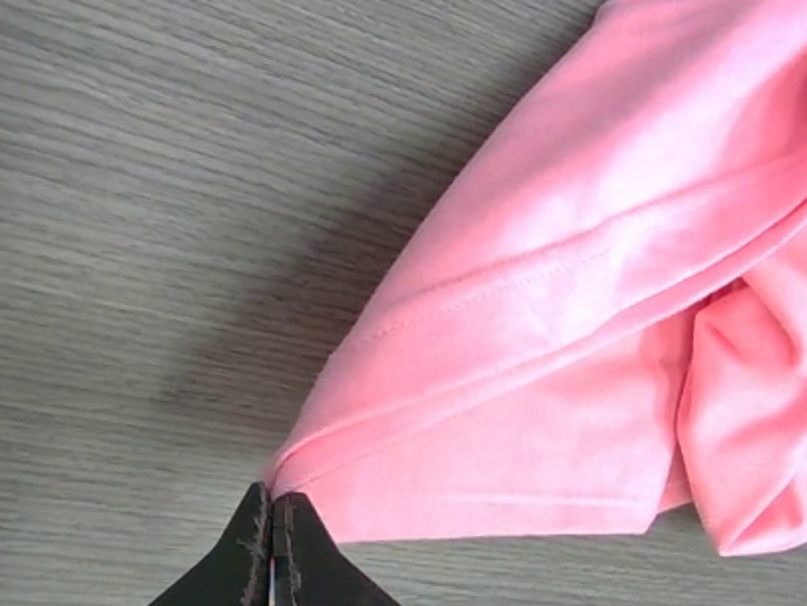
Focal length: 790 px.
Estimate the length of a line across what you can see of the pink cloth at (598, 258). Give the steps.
True size ≈ 15.8 cm
Edge pixels: (598, 12), (598, 531)
Apparent size = 531 - 12 = 519 px
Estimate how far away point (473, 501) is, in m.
0.235
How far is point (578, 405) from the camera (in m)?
0.241
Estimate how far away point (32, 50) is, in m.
0.182
